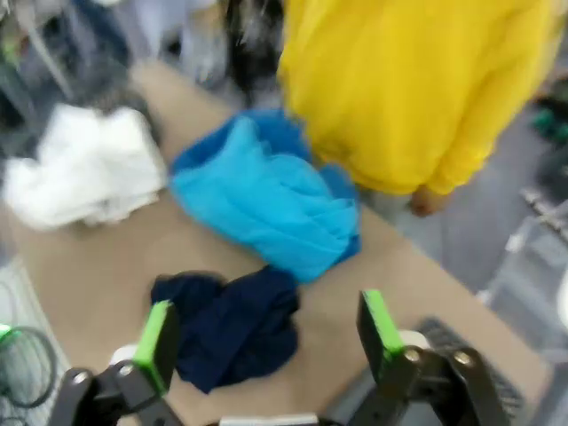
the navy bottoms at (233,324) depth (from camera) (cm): 39
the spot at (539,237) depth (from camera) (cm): 132
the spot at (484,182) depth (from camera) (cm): 158
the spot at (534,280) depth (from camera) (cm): 129
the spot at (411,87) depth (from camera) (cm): 47
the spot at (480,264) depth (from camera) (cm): 139
